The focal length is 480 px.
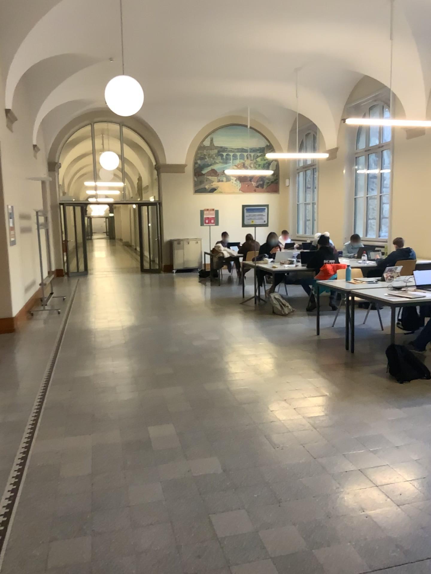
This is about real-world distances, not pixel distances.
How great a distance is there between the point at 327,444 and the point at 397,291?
7.03 feet

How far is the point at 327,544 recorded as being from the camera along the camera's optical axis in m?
2.27

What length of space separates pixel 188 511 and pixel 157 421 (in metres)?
1.19

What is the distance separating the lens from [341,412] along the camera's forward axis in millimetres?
3789

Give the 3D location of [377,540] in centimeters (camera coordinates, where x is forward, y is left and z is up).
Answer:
(230, -78, -125)

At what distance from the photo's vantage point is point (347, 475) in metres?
2.86

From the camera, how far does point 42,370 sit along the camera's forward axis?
192 inches

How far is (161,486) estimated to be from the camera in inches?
109

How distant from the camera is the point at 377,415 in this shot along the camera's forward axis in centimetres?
373

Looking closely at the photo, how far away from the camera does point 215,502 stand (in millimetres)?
2609

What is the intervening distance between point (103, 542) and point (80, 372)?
2658 millimetres

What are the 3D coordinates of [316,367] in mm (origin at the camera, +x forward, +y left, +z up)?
(4887, -1040, -889)

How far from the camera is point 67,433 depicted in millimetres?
3506

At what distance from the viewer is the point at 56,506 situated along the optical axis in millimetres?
2607

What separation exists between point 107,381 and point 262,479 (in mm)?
2198

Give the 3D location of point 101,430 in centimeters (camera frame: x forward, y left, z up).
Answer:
(354, 84, -111)
